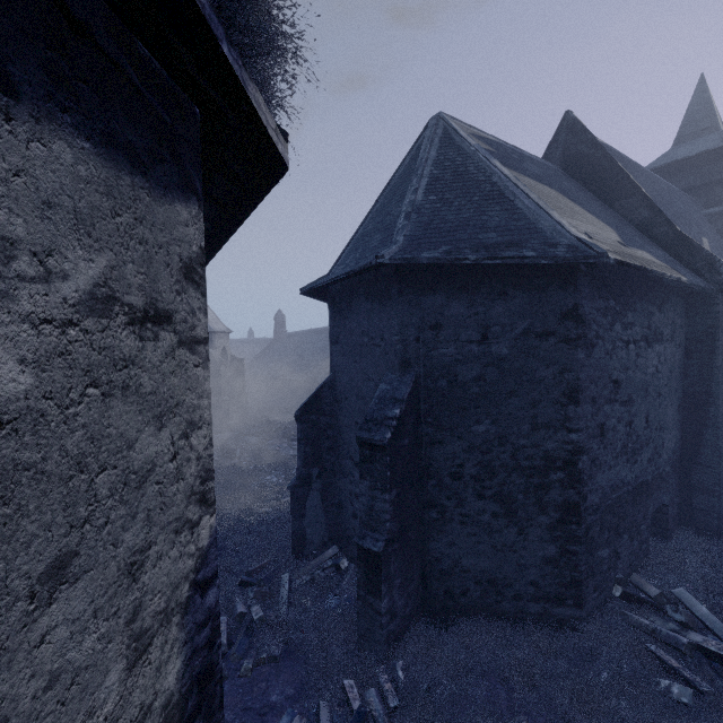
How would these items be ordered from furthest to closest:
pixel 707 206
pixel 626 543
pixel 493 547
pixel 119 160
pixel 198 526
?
pixel 707 206
pixel 626 543
pixel 493 547
pixel 198 526
pixel 119 160

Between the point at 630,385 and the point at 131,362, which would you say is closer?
the point at 131,362

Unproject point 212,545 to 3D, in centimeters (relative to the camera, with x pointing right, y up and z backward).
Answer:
(-107, -132, -260)

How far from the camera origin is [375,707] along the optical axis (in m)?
5.29

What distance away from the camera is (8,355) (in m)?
1.31

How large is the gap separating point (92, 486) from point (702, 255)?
44.2 ft

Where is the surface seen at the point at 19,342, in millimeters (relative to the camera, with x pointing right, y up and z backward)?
(-1274, 69, -1348)

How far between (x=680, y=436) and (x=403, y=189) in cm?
1011

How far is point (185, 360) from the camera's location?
2344mm

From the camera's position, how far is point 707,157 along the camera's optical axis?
1866cm

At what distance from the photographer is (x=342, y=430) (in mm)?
9172

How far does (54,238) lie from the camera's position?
1.49 m

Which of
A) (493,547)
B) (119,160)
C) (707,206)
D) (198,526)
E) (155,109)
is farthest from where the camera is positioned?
(707,206)

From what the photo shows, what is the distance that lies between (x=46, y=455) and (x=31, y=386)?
283 millimetres

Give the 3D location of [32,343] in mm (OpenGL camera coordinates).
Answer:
(-1268, 67, -1392)

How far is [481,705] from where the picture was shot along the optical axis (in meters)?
5.31

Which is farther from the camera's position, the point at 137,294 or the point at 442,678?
the point at 442,678

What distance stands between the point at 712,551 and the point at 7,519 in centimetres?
1364

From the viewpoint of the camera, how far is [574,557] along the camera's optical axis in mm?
6805

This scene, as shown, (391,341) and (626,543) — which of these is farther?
(626,543)

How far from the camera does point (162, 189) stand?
2160 millimetres

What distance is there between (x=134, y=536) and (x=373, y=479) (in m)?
4.99

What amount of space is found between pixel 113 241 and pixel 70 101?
0.58m
